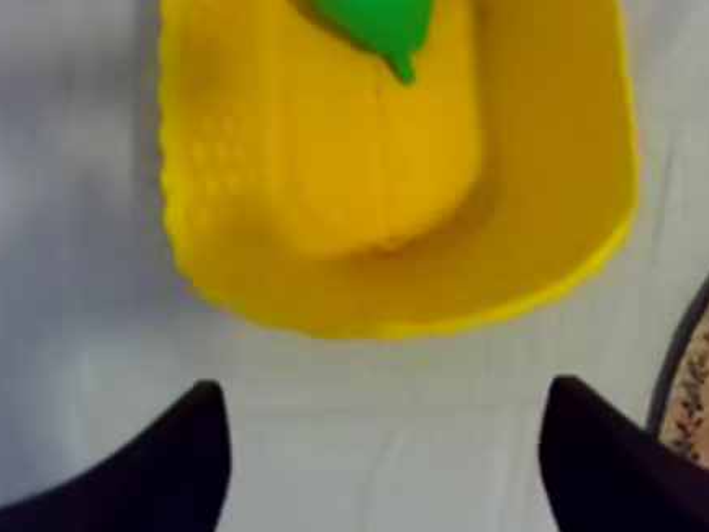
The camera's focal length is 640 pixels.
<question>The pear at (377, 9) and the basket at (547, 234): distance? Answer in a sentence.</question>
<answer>A string stretched from the pear at (377, 9) to the basket at (547, 234) would measure 0.135 metres.</answer>
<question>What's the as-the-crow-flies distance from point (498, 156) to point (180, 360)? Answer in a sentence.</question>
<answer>The segment joining point (498, 156) and point (180, 360) has a length of 0.215 metres.</answer>
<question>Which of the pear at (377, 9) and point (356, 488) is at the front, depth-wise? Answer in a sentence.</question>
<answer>Between the pear at (377, 9) and point (356, 488), the one more in the foreground is the pear at (377, 9).</answer>
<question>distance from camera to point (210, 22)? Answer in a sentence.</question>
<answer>The distance from the camera to point (210, 22) is 0.272 metres.</answer>
